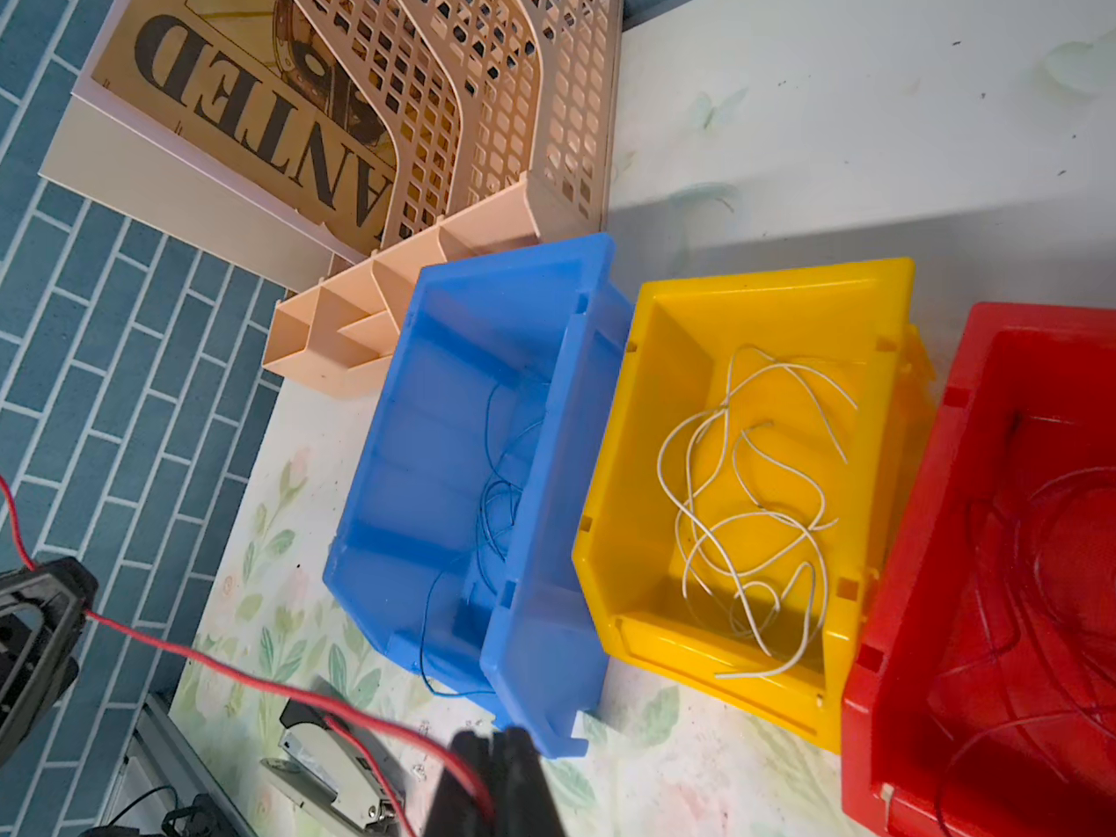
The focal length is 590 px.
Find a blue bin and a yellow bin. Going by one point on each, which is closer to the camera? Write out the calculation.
Blue bin: pixel (447, 576), depth ~ 42.3 cm
Yellow bin: pixel (828, 316), depth ~ 27.0 cm
Compare the depths: 27.0 < 42.3
Closer to the camera: yellow bin
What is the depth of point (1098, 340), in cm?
18.9
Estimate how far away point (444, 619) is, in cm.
42.1
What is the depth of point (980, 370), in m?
0.206
